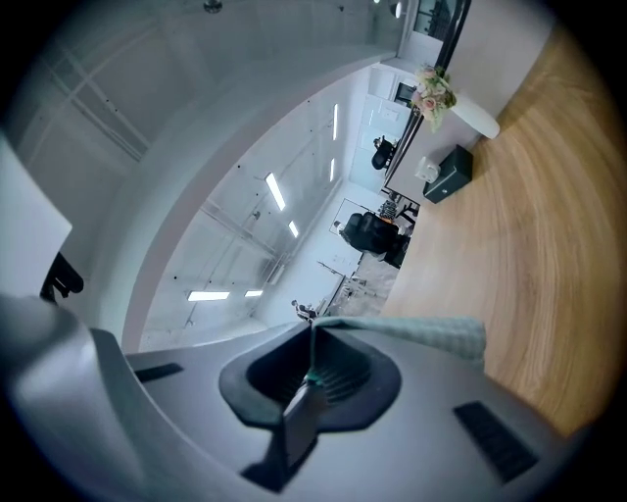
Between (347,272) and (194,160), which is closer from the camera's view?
(194,160)

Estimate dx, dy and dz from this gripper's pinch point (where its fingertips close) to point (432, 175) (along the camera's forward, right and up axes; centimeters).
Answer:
(37.6, 51.1, 36.0)

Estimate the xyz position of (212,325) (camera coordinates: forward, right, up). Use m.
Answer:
(3.727, -3.096, -2.341)

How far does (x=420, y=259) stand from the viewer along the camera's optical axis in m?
0.51

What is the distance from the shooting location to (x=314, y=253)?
17.237 ft

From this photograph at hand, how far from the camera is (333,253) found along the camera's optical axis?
16.823ft

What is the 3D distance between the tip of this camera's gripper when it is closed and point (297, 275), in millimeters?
5228

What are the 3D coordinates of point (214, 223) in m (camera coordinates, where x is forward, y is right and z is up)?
(2.595, -1.963, 0.516)

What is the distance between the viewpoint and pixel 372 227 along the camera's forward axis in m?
1.74

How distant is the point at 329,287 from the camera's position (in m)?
5.02

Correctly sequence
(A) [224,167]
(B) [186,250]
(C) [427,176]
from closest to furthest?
1. (C) [427,176]
2. (A) [224,167]
3. (B) [186,250]

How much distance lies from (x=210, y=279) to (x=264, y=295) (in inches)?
96.57

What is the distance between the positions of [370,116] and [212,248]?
5.60m

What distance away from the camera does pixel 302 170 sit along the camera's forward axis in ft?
13.84

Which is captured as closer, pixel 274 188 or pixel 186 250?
pixel 186 250

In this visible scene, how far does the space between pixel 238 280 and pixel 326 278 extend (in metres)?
2.91

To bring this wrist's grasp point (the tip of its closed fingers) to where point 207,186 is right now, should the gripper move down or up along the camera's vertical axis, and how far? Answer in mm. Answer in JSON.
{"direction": "up", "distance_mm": 533}

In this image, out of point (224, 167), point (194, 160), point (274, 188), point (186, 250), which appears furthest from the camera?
point (274, 188)

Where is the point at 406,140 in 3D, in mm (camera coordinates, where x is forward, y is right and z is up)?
(528, 435, 505)

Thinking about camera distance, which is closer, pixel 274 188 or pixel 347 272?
pixel 274 188

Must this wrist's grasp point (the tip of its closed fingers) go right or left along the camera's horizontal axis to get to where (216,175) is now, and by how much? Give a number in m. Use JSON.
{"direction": "left", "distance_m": 0.752}

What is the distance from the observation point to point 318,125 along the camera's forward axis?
365.4 centimetres

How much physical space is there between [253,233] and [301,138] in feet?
9.68

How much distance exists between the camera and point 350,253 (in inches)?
197.41

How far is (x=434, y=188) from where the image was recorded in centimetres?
48.5

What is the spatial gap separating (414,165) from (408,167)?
0.130 ft

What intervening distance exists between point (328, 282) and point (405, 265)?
4.55 meters
